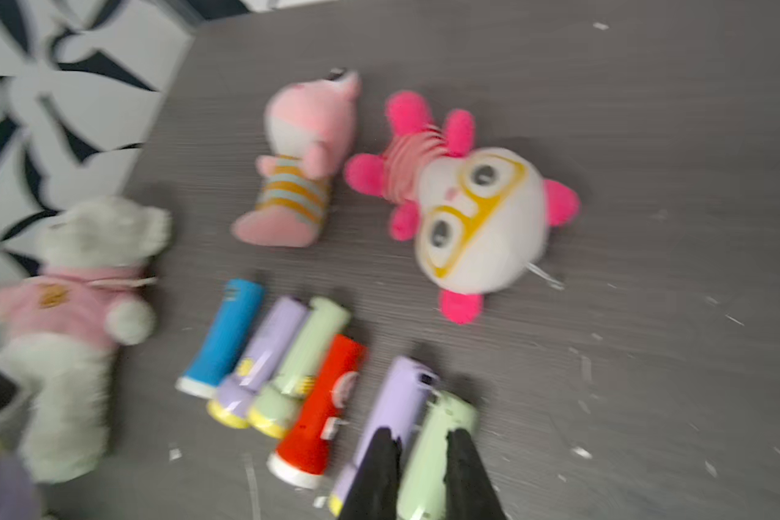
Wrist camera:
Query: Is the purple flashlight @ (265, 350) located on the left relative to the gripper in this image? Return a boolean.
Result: True
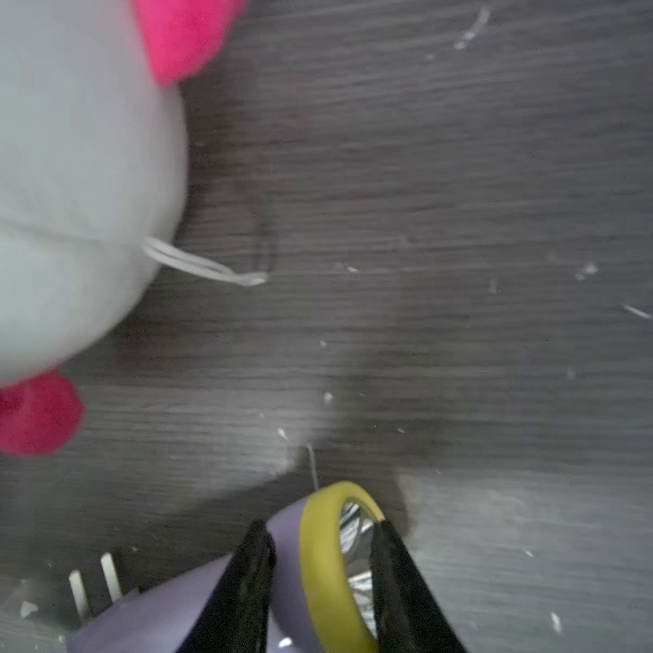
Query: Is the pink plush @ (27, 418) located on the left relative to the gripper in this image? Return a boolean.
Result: True
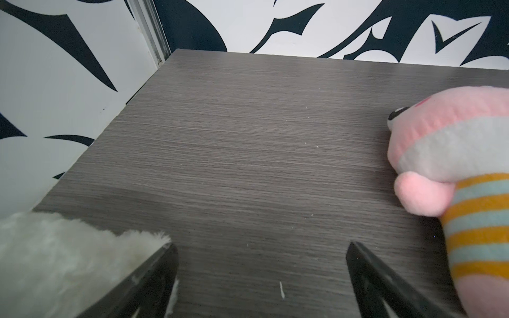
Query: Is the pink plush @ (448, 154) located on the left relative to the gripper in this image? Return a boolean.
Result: False
